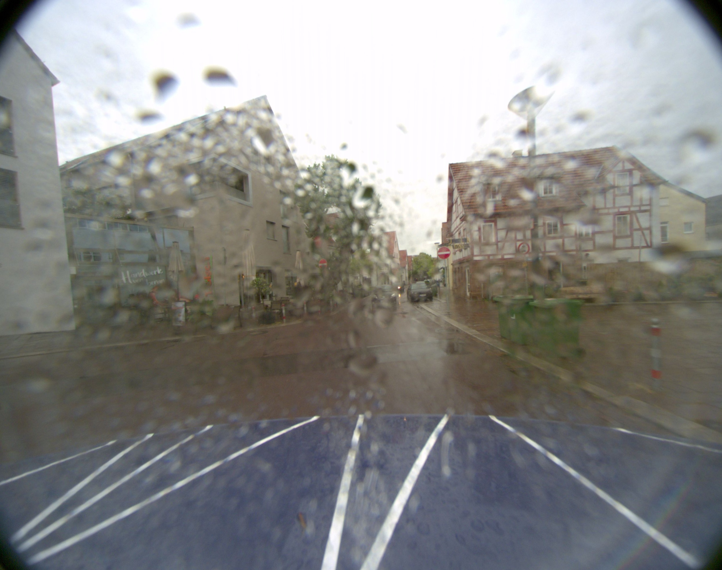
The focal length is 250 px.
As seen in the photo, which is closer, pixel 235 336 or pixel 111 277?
pixel 235 336

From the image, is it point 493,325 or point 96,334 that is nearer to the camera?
point 493,325

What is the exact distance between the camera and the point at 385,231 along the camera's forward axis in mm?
68225

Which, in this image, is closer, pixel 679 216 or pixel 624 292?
pixel 624 292

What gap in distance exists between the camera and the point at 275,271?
20083 millimetres

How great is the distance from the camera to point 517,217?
16051 mm

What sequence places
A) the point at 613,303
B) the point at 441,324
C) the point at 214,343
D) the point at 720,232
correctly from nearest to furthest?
the point at 214,343 → the point at 441,324 → the point at 613,303 → the point at 720,232

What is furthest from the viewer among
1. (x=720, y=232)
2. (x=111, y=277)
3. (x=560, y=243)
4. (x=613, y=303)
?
(x=720, y=232)

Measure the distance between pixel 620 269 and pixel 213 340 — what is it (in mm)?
20754

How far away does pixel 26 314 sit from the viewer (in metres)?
10.4

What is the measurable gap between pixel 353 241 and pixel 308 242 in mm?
12784

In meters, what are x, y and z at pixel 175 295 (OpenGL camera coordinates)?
(-11.07, -0.47, -15.04)

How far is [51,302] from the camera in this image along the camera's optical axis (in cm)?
1110

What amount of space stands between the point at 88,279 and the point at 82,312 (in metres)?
1.62

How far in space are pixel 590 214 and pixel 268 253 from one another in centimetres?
2224

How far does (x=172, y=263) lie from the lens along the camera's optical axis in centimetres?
1321

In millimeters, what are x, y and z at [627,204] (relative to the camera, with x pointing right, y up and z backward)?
(16988, 5336, -16274)

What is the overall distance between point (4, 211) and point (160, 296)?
6.23 meters

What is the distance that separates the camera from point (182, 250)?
1535 centimetres

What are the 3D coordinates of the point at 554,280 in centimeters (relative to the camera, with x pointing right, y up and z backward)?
(1260, 46, -1660)

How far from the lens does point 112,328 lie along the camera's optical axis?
12.6m

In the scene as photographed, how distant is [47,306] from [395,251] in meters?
60.9

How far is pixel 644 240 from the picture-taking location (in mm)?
16302
